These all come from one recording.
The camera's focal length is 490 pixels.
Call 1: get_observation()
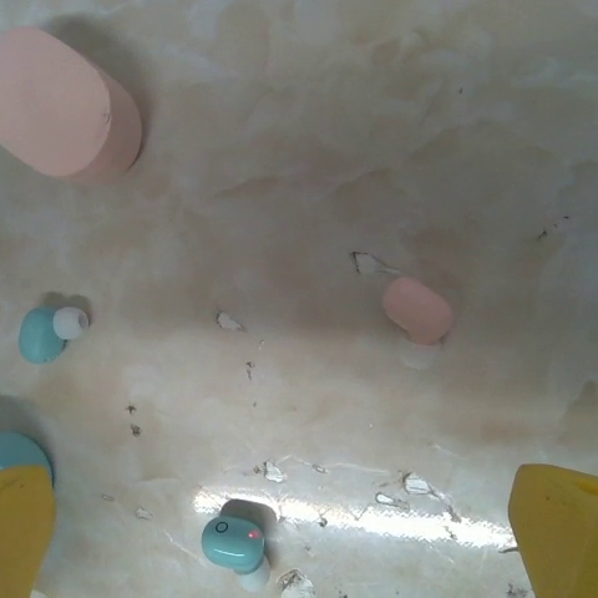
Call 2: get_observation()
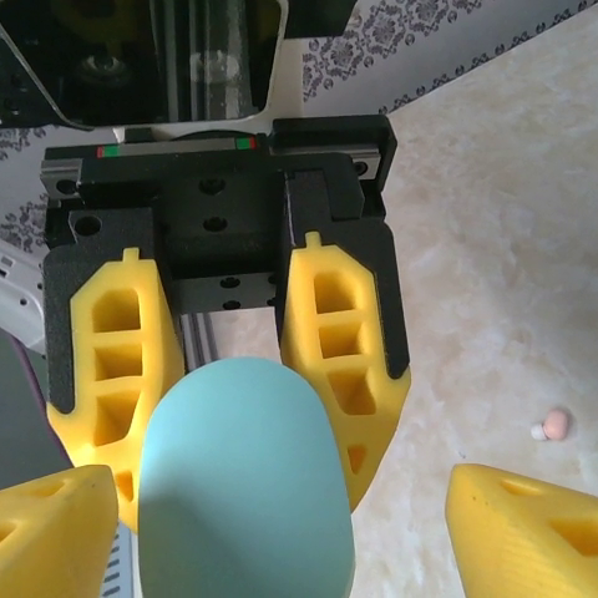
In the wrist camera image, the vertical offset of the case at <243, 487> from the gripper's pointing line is 3 mm up.
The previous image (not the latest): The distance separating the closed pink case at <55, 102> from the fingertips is 140 mm.
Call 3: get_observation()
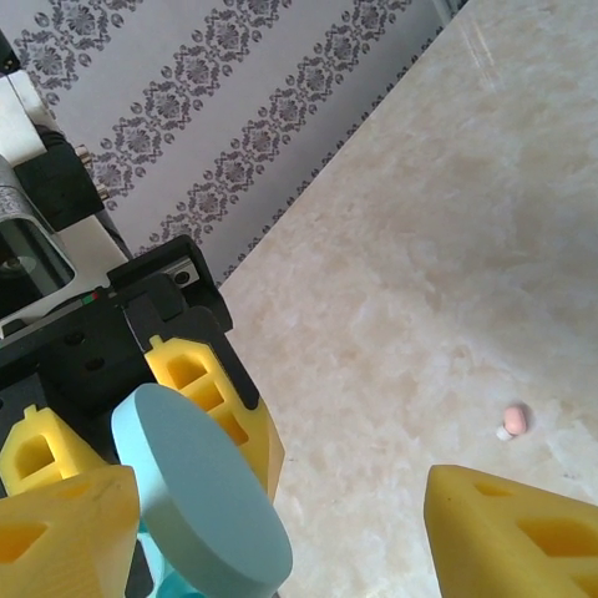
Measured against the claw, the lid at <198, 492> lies left.
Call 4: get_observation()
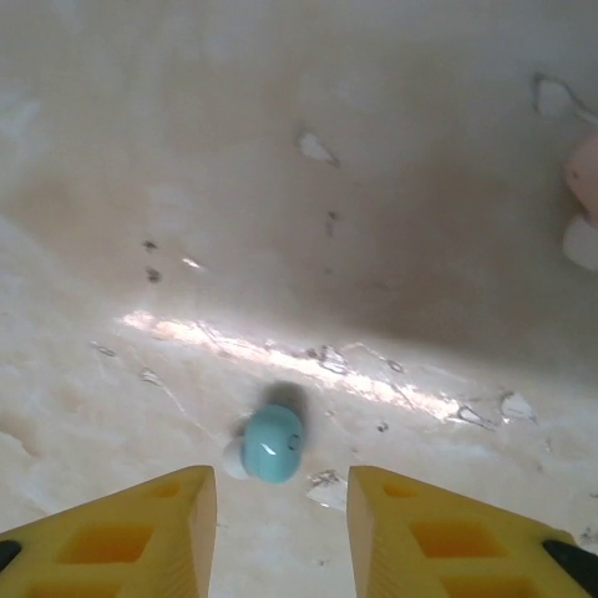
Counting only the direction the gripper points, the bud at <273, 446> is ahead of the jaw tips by 30 mm.
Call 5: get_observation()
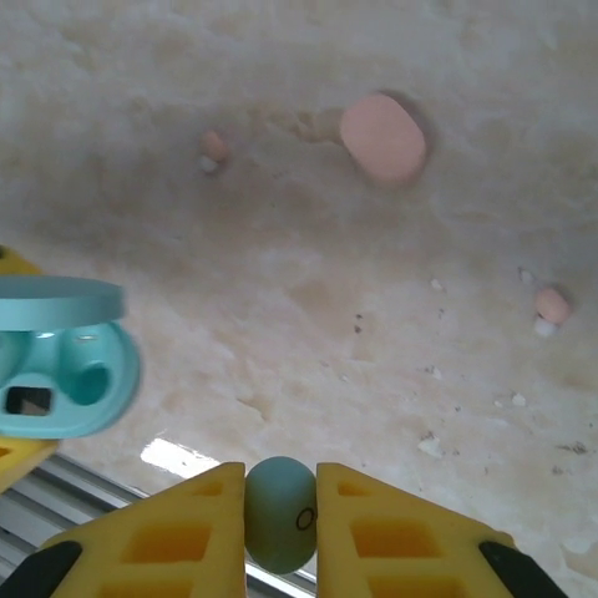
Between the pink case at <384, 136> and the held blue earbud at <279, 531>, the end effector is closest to the held blue earbud.
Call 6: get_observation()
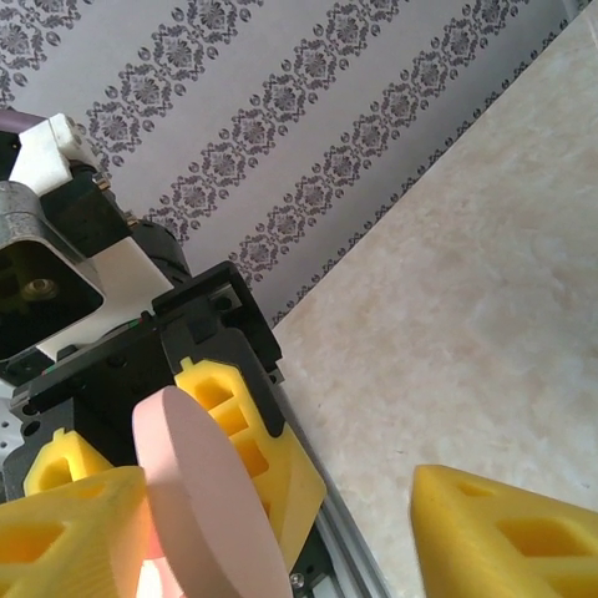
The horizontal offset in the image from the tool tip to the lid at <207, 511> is 14 mm left.
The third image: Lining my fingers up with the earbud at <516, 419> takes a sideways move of 177 mm right.
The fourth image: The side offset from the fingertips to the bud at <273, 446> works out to 2 mm left.
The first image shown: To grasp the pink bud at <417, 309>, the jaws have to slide right.
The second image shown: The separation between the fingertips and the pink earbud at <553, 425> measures 322 mm.
